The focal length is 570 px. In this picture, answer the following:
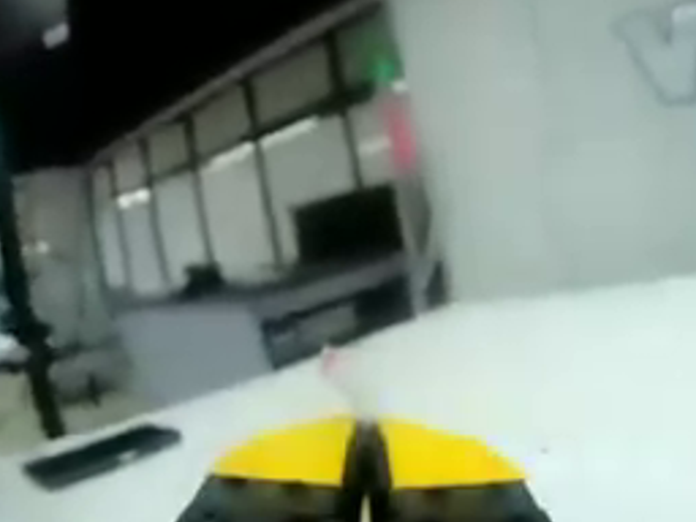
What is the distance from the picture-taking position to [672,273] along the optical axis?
2275 mm

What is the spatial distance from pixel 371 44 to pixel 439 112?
47.91 inches

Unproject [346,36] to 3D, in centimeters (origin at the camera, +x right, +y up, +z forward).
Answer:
(-0.9, 154.6, 378.8)

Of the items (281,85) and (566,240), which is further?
(281,85)

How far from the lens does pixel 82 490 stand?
1.513ft

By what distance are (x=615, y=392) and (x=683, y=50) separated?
7.296 feet

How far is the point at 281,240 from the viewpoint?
14.561 feet

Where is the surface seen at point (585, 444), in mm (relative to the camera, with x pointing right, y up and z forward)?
(176, -144, 396)

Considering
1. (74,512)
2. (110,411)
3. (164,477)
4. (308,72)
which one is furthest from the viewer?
(308,72)

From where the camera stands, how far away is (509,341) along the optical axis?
0.780 metres

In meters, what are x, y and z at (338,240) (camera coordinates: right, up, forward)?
(-0.059, 0.128, 3.694)

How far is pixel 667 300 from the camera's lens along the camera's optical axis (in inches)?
29.30

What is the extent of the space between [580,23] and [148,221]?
407.1cm

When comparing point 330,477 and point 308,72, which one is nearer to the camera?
point 330,477

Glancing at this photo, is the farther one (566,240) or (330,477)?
(566,240)

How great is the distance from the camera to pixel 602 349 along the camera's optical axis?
2.023 feet

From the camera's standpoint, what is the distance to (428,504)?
83 millimetres

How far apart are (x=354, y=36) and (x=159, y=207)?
254.2 cm

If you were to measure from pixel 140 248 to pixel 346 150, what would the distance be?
2.383 metres

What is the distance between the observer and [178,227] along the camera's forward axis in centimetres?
507.4

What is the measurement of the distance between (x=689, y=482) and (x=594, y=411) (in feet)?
0.526

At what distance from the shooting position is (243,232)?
4.654m

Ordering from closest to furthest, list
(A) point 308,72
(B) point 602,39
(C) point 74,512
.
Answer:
(C) point 74,512 < (B) point 602,39 < (A) point 308,72
